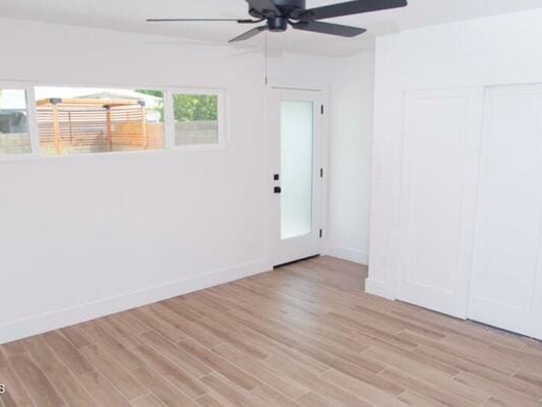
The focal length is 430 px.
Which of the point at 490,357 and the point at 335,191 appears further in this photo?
the point at 335,191

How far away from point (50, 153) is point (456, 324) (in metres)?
3.97

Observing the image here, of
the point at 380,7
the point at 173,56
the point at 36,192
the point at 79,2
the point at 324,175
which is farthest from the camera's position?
the point at 324,175

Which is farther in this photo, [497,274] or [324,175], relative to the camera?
[324,175]

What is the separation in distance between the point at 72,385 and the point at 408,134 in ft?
11.9

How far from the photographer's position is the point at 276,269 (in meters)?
5.58

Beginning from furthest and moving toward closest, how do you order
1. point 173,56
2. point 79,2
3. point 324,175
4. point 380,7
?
point 324,175, point 173,56, point 79,2, point 380,7

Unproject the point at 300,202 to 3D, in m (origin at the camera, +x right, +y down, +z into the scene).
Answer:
(0.39, -0.01, 5.86)

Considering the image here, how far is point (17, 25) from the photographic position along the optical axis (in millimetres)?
3450

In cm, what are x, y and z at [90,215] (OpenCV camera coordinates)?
(-168, 11, 402)

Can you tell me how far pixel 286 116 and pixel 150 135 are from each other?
1864 mm

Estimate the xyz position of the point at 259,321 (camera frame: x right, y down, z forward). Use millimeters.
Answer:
(-112, 1109, 4100)

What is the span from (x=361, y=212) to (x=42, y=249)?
376 centimetres

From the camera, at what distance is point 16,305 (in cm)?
368

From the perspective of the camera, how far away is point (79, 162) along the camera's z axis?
3901 mm

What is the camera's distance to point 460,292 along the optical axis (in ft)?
13.6

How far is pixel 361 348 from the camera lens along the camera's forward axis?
3.59 metres

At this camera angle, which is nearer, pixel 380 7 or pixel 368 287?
pixel 380 7

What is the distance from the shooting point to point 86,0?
2999 mm

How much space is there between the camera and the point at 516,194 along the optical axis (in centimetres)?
374

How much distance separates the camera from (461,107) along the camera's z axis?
396 cm

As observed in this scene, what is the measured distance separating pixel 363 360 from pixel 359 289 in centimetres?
152

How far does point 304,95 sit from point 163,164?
215cm
